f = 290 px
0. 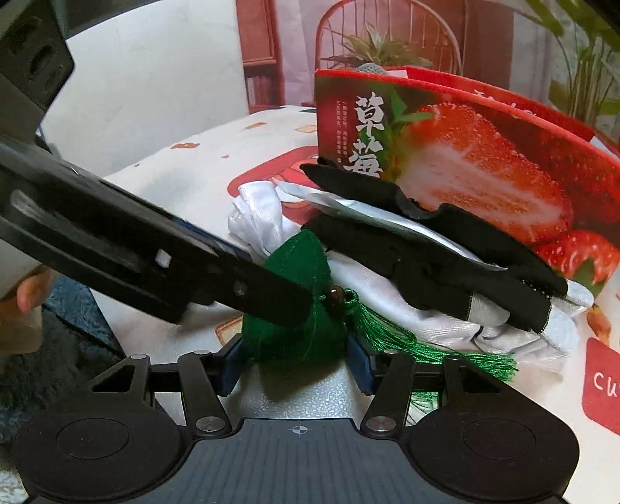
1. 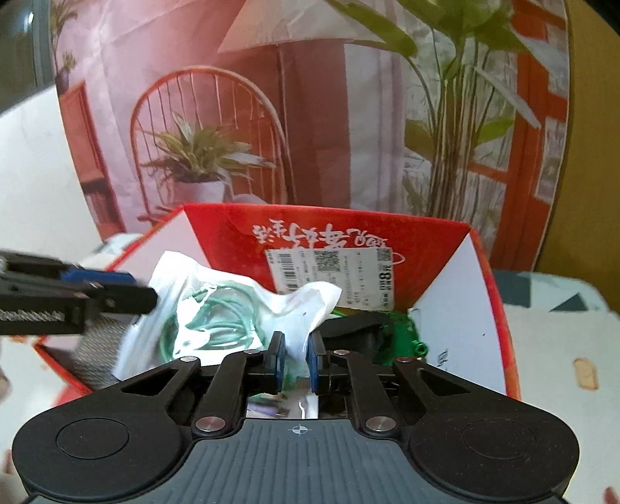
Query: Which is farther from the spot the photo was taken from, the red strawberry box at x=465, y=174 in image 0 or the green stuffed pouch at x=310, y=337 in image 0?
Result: the red strawberry box
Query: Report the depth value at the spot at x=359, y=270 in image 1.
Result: approx. 280 millimeters
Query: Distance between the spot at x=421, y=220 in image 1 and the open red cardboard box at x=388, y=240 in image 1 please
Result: approx. 37 millimeters
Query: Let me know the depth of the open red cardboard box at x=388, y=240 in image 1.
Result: approx. 253 millimeters
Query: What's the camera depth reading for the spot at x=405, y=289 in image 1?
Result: approx. 275 millimeters
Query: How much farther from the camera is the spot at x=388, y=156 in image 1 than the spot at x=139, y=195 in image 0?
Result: 101 millimeters
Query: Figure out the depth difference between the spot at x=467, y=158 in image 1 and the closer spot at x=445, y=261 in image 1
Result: approx. 144 millimeters
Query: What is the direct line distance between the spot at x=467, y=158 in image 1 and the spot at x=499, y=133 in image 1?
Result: approx. 75 millimeters
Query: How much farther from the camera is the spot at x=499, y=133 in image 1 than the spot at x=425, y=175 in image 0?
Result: 126 millimeters
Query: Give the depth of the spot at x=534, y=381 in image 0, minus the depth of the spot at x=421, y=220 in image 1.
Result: -104 millimeters
